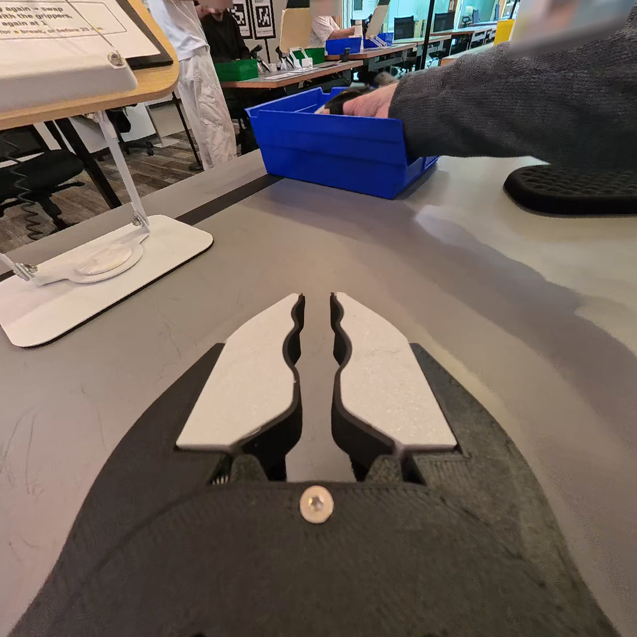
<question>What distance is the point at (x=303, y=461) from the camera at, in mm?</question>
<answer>It's roughly 167mm from the lens.</answer>
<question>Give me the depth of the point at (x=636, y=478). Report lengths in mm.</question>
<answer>Somewhere near 147mm.</answer>
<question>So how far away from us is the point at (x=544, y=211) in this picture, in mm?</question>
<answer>That's 347mm.</answer>
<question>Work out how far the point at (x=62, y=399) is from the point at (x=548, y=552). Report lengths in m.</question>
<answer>That's roughly 0.292m.</answer>
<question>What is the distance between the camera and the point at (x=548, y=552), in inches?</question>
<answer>Estimated at 1.9in.</answer>
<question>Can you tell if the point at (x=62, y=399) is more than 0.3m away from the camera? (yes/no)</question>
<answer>No.</answer>
